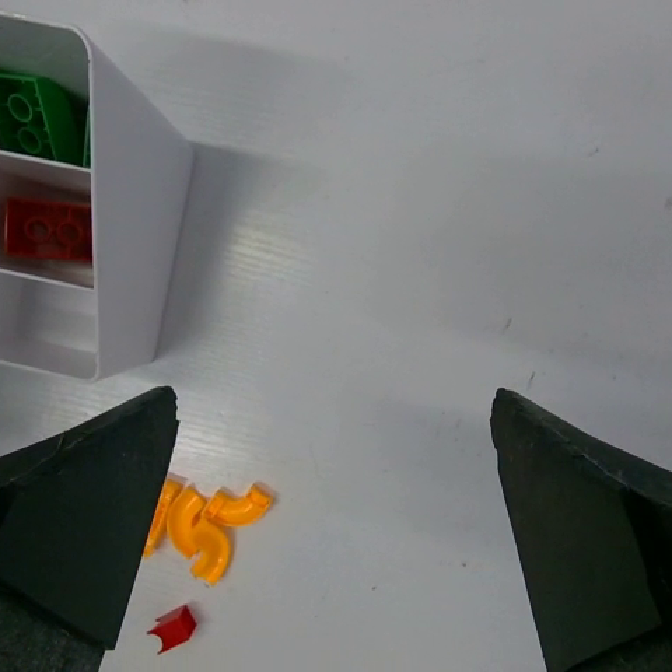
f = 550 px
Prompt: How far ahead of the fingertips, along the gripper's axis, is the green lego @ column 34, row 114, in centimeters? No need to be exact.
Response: Roughly 18 cm

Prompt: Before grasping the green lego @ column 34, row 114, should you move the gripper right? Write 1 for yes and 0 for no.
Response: 0

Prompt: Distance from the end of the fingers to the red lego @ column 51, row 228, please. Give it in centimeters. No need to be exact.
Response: Roughly 23 cm

